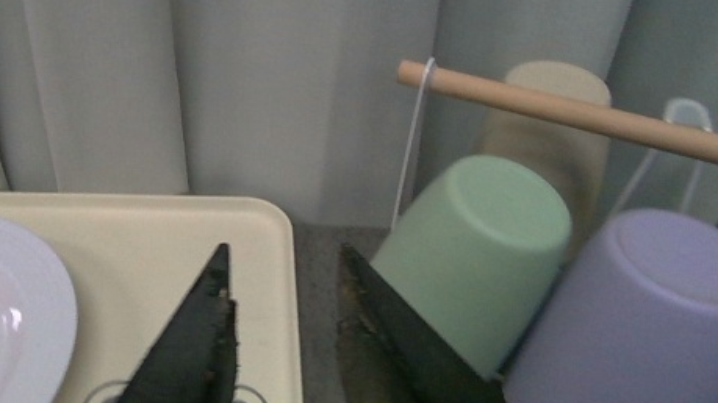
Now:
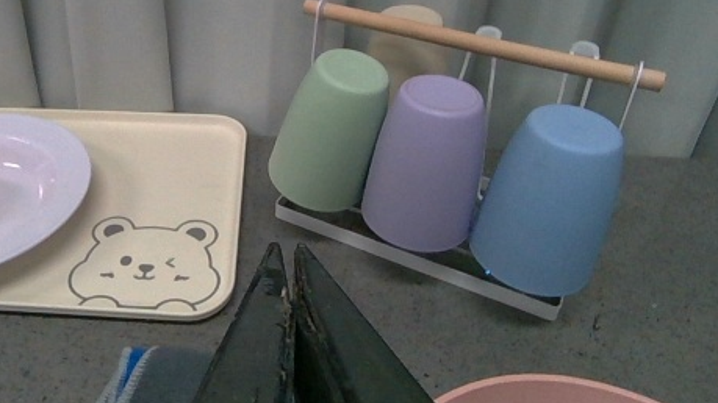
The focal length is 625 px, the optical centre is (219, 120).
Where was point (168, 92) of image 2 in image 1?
[180, 169]
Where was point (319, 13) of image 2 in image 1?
[426, 84]
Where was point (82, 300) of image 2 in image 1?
out of view
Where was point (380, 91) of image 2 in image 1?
[559, 244]
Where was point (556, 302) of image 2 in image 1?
out of view
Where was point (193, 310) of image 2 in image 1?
out of view
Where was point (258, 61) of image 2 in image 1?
[308, 131]
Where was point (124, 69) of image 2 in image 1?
[119, 142]
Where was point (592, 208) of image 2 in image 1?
out of view
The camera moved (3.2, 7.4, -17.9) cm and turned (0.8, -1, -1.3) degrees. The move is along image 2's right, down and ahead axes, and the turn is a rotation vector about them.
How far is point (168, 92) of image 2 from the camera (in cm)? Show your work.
In image 1: (180, 169)
Lens distortion: small
With the camera's turn undone = (180, 169) rotated by (-0.8, 1, 1.3) degrees = (190, 177)
Disparity in y = 177 − 92 = 85 px
Pixels from centre = 177 − 120 = 57 px
Depth = (focal length × move down − pixels from centre × move ahead) ÷ disparity = (625 × 7.4 − 57 × (-17.9)) ÷ 85 = (4625 − (-1020.3)) ÷ 85 = 5645.3 ÷ 85 = 66.4 cm
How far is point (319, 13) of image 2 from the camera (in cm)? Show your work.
In image 1: (426, 84)
Lens distortion: small
With the camera's turn undone = (426, 84) rotated by (-0.8, 1, 1.3) degrees = (439, 97)
Disparity in x = 439 − 319 = 120 px
Pixels from centre = 439 − 219 = 220 px
Depth = (focal length × move right − pixels from centre × move ahead) ÷ disparity = (625 × 3.2 − 220 × (-17.9)) ÷ 120 = (2000 − (-3938)) ÷ 120 = 5938 ÷ 120 = 49.5 cm
